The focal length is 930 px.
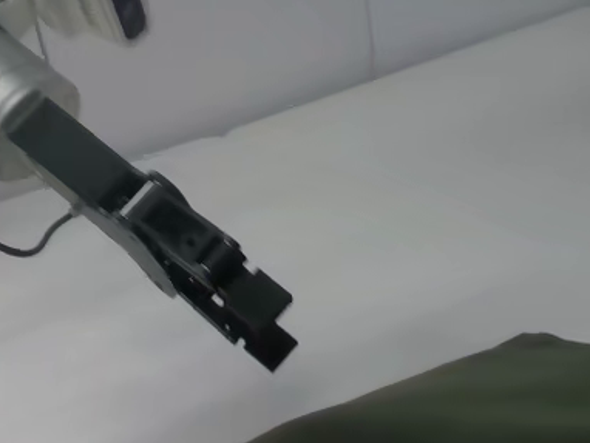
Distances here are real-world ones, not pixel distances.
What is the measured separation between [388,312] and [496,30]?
72.7cm

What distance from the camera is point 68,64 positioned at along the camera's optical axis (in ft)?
2.995

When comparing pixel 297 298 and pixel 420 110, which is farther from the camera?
pixel 420 110

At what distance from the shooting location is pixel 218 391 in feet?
1.673

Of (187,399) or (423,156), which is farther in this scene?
(423,156)

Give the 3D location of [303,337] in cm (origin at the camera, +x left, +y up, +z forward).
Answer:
(-0.5, -6.9, 55.3)

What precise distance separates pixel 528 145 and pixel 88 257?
0.381 meters

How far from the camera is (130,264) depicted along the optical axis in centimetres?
70.0

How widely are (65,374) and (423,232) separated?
0.888 feet

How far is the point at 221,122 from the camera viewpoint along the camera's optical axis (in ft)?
3.362

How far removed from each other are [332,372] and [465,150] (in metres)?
0.369

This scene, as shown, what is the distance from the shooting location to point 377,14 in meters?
1.096

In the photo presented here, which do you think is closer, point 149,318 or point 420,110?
point 149,318

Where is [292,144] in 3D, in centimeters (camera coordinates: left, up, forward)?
(0.2, 7.6, 92.1)

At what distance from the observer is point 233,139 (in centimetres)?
97.2

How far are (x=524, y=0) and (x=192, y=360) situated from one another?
0.833m

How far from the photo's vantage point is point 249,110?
1039 millimetres

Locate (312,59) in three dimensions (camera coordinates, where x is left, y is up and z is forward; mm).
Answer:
(-20, 184, 1066)

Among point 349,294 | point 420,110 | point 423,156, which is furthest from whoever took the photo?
point 420,110

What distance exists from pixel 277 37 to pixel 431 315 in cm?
55.1

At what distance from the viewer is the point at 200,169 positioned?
89.7 cm

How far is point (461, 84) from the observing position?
3.391ft

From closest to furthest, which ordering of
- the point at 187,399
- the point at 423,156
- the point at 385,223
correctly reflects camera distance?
the point at 187,399, the point at 385,223, the point at 423,156
